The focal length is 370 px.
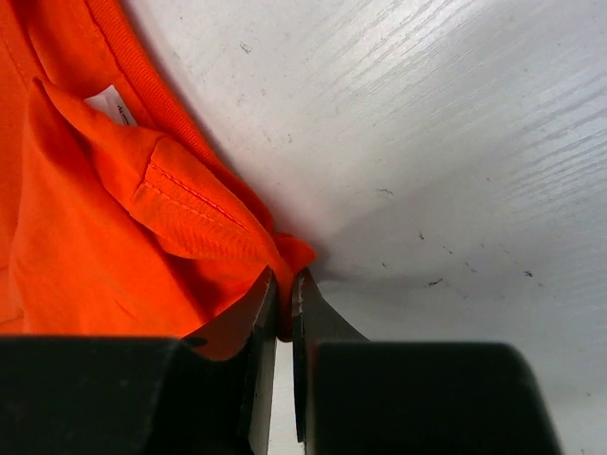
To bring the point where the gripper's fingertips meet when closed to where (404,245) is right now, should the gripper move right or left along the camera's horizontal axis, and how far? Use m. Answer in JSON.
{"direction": "right", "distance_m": 0.041}

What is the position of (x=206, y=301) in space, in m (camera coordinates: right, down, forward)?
(-0.045, 0.031, 0.169)

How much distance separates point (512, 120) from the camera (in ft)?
0.33

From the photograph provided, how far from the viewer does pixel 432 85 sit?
0.341 feet

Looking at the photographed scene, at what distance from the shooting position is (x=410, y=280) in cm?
13.4

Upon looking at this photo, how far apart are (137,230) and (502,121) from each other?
142mm

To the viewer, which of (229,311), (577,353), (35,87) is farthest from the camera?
(35,87)

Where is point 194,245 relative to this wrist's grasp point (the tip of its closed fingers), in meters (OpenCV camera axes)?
(-0.038, -0.012, 0.000)

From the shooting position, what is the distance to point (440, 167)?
113 millimetres

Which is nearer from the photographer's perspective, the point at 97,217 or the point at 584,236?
the point at 584,236

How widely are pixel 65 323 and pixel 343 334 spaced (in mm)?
213

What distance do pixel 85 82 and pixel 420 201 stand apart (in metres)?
0.14

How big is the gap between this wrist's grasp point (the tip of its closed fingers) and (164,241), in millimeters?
55

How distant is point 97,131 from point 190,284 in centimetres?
7.4

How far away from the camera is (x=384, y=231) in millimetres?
130

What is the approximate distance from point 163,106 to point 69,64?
1.95 inches

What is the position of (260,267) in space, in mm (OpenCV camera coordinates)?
(-17, 14, 147)

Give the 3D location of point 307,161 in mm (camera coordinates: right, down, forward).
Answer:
(1, -25, 130)

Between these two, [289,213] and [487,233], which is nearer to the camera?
[487,233]

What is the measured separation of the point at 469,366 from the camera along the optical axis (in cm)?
3.2

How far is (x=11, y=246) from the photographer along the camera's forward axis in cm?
20.8

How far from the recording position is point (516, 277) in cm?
11.8

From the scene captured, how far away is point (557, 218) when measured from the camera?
0.11 meters

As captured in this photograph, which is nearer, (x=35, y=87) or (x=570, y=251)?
(x=570, y=251)

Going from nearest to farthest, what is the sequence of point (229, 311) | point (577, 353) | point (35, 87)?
1. point (229, 311)
2. point (577, 353)
3. point (35, 87)

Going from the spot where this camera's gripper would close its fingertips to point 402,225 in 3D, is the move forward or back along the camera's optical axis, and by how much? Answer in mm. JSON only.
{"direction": "back", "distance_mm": 24}

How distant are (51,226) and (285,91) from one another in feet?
0.47
